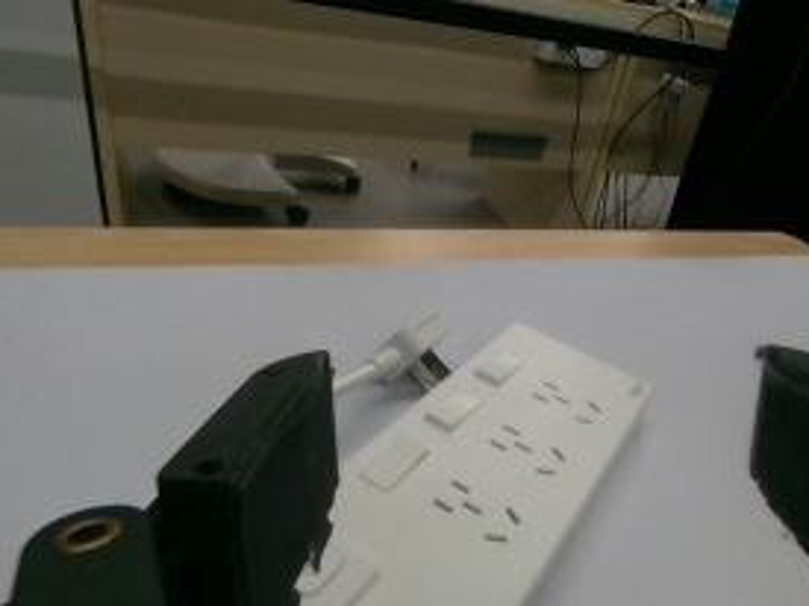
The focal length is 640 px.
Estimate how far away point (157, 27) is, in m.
1.179
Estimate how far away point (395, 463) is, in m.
0.252
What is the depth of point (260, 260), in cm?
45.1
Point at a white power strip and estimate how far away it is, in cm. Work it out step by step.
Position in the image: (469, 486)
Opposite edges: (347, 460), (540, 578)
Size in pixels = √((540 − 347)² + (578 − 460)²) = 226 px
Physical size ≈ 8.5 cm
Distance from the camera = focal length × physical size / size in pixels = 640 × 8.5 / 226 = 24.1 cm
